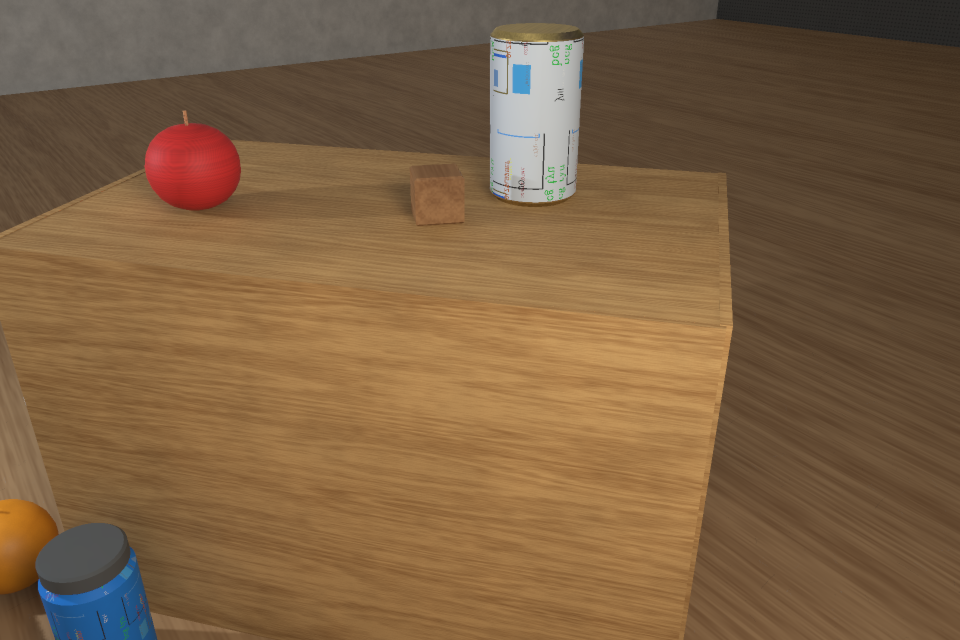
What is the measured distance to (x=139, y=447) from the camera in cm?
57.2

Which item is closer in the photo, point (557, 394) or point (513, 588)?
point (557, 394)

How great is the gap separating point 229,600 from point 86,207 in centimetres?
31.7

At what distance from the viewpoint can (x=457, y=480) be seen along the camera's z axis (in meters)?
0.511

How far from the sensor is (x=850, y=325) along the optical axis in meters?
1.106

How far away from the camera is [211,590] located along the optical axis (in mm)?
622

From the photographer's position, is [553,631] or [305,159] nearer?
[553,631]

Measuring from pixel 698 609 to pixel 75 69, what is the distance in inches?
105.77

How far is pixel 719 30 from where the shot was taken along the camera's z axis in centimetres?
388.6

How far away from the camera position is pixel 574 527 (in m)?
0.504

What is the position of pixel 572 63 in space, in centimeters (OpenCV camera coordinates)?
(6.4, -17.7, 55.4)

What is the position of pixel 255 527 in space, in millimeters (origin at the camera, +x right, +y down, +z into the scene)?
(-162, 149, 578)

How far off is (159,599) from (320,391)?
0.899ft

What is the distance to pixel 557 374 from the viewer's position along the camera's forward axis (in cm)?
45.8

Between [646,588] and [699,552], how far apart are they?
0.738 feet

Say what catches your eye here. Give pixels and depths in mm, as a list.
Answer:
- can (535, 112): 560 mm

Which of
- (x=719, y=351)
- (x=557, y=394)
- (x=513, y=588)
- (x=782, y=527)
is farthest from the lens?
(x=782, y=527)

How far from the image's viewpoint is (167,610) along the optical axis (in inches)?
25.49
